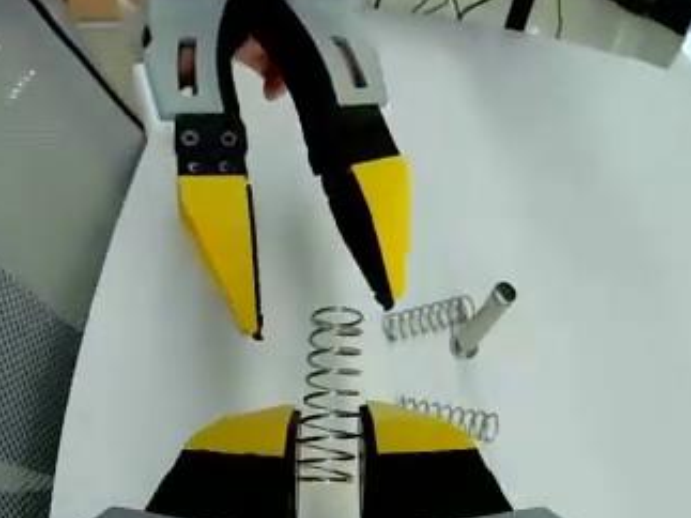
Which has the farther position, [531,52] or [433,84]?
[531,52]

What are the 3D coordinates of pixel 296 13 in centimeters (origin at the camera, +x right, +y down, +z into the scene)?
(-1.8, -9.2, 15.2)

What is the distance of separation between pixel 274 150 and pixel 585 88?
1.298 feet

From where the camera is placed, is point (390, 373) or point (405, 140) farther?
point (405, 140)

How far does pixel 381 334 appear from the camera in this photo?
0.245 meters

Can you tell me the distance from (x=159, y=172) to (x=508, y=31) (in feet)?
1.652

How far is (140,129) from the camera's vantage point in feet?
1.030

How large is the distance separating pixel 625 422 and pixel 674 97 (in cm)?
55.9

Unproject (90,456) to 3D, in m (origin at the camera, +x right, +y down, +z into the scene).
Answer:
(-0.120, 0.100, 0.180)

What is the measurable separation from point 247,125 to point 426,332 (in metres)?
0.212

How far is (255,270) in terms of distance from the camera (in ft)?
0.426

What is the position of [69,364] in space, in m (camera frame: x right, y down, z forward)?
(-0.160, 0.067, 0.227)

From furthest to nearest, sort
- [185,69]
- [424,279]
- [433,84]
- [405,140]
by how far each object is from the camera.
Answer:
1. [433,84]
2. [405,140]
3. [424,279]
4. [185,69]

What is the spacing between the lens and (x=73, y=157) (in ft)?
0.814

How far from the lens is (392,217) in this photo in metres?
0.146

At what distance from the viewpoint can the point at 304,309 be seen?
0.249 meters

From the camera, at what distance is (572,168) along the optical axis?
14.34 inches

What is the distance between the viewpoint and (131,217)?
27.0 centimetres

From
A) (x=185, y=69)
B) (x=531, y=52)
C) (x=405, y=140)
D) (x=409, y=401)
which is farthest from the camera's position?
(x=531, y=52)

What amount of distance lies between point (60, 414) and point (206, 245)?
17.7cm

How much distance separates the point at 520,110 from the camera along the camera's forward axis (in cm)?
41.1

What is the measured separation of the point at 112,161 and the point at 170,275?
0.341 feet

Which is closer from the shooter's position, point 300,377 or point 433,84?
point 300,377
